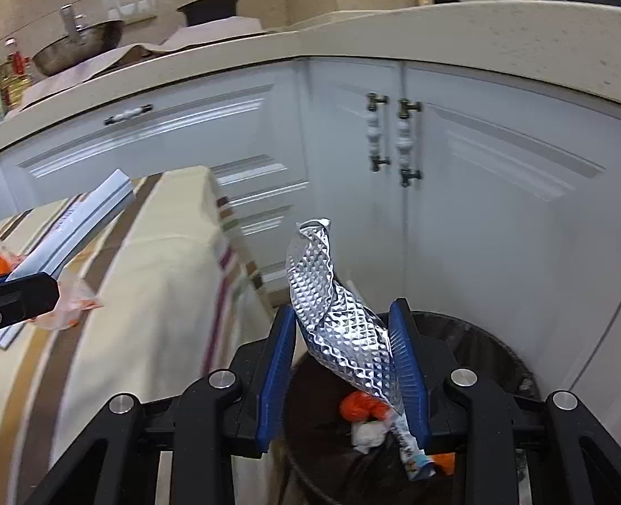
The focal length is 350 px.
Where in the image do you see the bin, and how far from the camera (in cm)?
[500,357], 34.4 cm

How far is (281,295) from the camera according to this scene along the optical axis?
3.487 ft

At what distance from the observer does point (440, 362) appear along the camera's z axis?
0.086m

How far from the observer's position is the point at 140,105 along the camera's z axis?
639 mm

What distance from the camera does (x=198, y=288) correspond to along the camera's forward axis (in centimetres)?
27.2

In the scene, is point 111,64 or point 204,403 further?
point 111,64

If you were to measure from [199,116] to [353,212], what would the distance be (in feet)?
1.341

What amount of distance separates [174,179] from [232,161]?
1.183ft

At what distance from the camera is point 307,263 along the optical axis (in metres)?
0.133

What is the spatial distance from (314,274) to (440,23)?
10.90 inches

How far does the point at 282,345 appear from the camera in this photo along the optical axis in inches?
3.92

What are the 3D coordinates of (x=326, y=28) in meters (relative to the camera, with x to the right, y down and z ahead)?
(0.020, -0.380, 0.499)

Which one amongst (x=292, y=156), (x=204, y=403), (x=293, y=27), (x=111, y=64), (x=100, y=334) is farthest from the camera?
(x=293, y=27)

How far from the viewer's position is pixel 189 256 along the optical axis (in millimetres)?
285

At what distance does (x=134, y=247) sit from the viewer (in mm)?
298

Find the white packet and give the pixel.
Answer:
(74, 228)

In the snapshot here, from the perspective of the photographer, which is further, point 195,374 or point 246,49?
point 246,49

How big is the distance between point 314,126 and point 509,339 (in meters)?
0.644

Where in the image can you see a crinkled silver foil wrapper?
[332,301]

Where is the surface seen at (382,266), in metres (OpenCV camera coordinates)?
(0.139, 0.028, 0.658)
